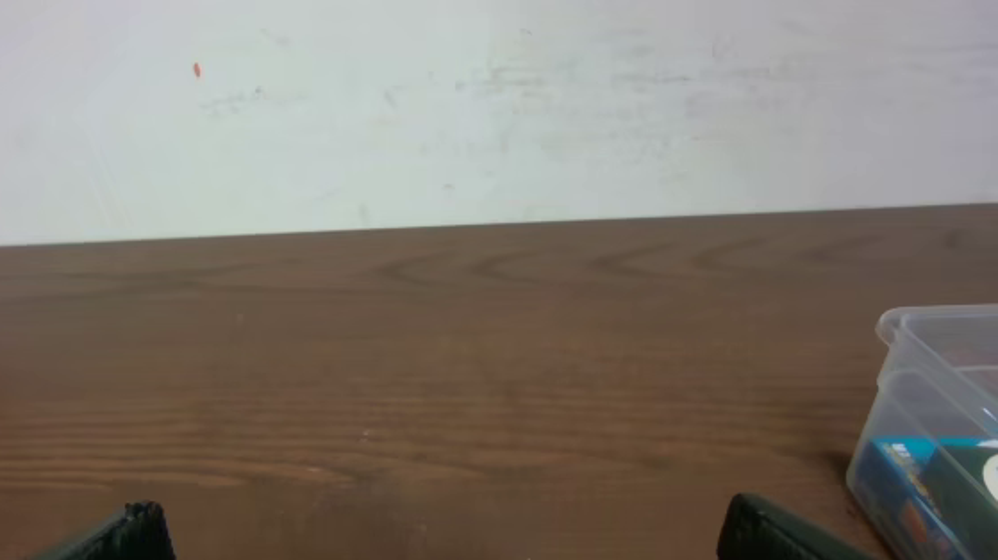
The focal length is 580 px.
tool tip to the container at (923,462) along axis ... 12.9 centimetres.
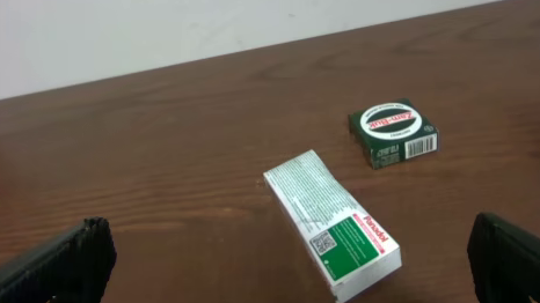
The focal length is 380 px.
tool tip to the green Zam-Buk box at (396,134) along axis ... 21.8 centimetres.
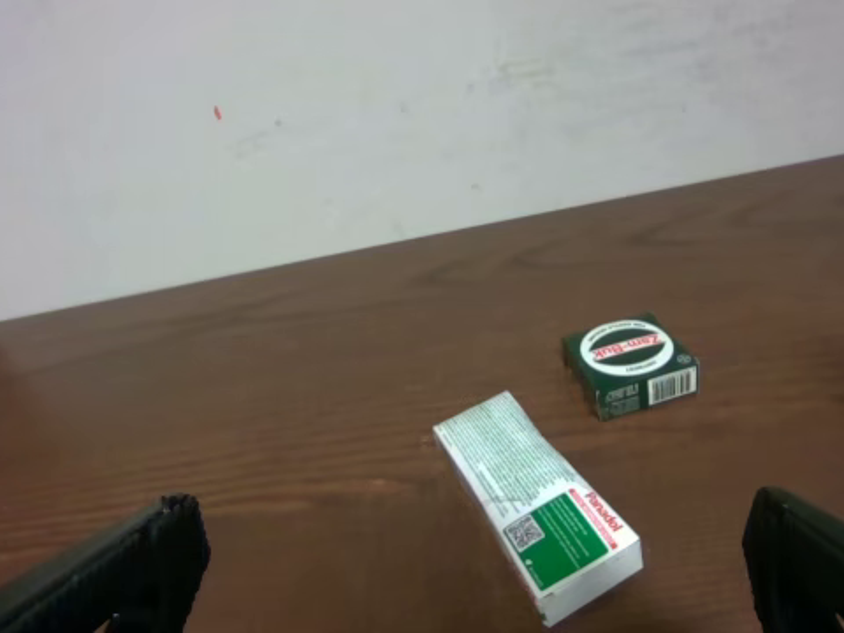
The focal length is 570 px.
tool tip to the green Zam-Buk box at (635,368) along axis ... 21.7 centimetres.
